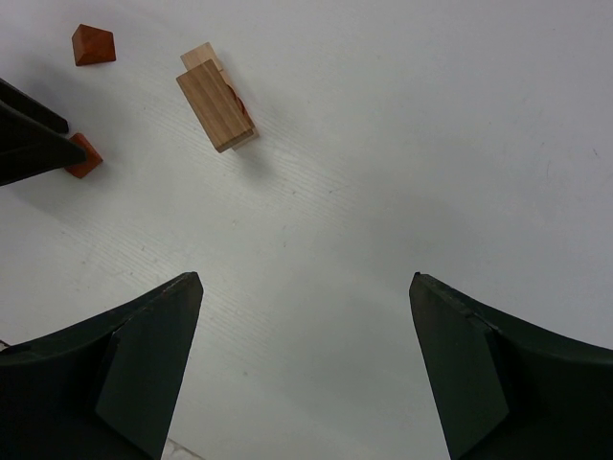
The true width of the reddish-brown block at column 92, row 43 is 1.5 inches.
